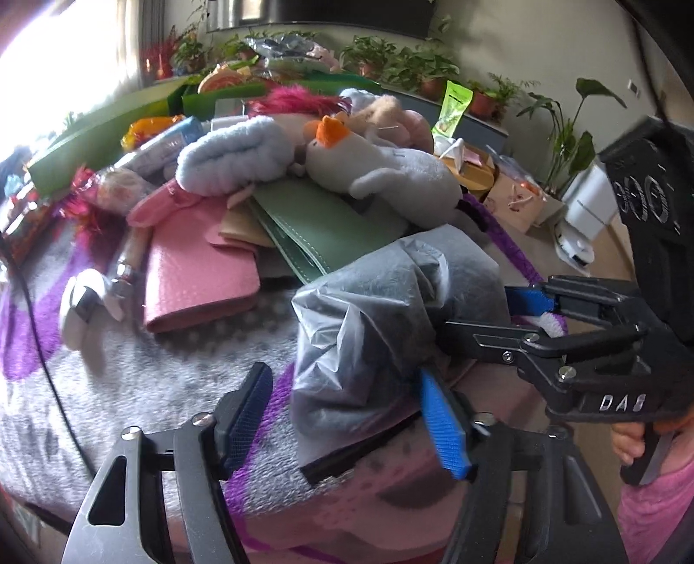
Operator: Distance of the crumpled grey translucent plastic bag at [390, 312] relative to the desk at [143, 368] (inches)?
Robot: 5.3
Operator: How much farther from the camera is point [528, 163] than point [489, 124] (inches)?
Robot: 6.7
Operator: Which lies at a shorter distance from the camera: point [414, 505] or the crumpled grey translucent plastic bag at [390, 312]?
Robot: crumpled grey translucent plastic bag at [390, 312]
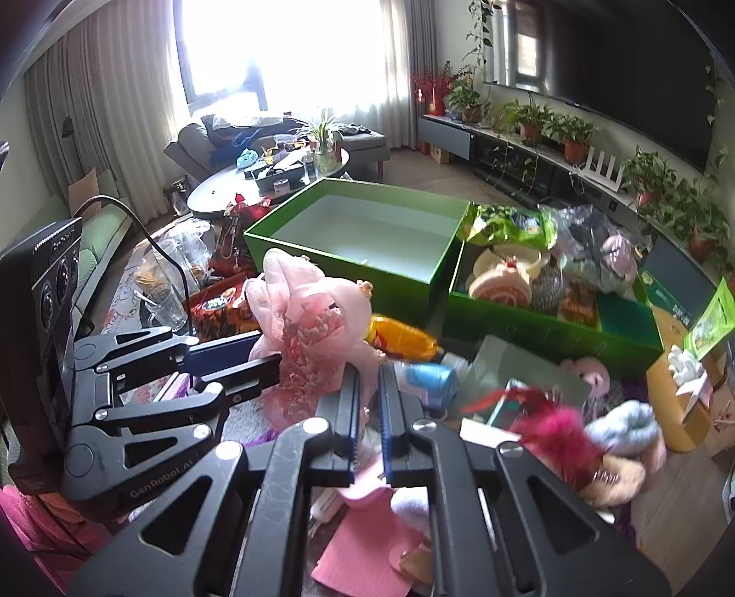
Operator: Distance of point [339, 162] relative to the flower at [307, 316] (inches)?
Robot: 43.8
Operator: How much farther from the camera is point [416, 119] than point [339, 162] (inches)?
Robot: 43.6
Operator: Which lies at a shorter distance from the camera: point [463, 97] or the flower at [307, 316]?
Robot: flower at [307, 316]
